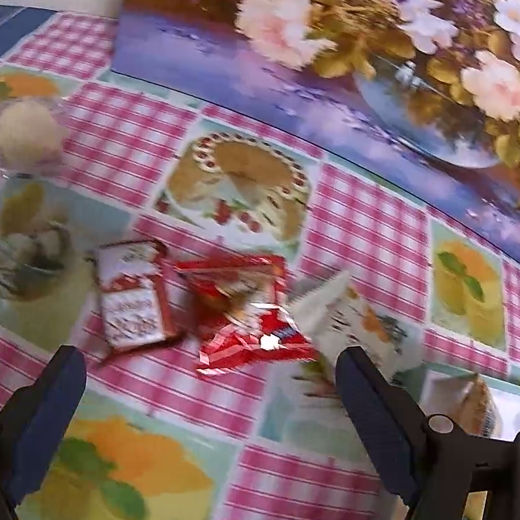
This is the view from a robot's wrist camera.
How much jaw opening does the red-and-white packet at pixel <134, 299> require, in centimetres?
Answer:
about 4.1 cm
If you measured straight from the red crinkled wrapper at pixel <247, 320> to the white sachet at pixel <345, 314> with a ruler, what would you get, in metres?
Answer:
about 0.084 m
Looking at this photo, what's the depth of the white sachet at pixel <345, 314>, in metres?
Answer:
about 0.236 m
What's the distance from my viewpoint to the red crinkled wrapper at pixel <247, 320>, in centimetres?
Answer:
about 19.6 cm
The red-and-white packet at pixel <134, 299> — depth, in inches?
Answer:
about 8.3 in
